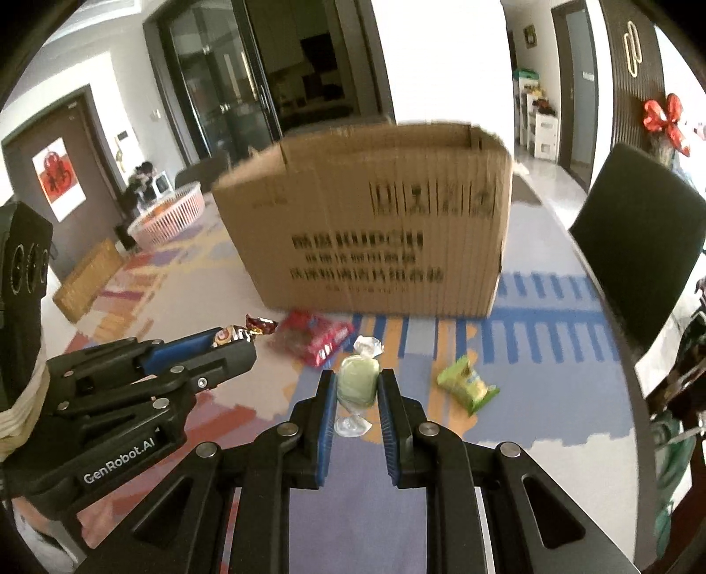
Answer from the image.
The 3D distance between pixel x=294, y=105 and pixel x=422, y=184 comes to 3.93 meters.
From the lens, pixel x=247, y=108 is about 1.30 meters away.
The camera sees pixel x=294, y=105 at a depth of 2.92 meters.
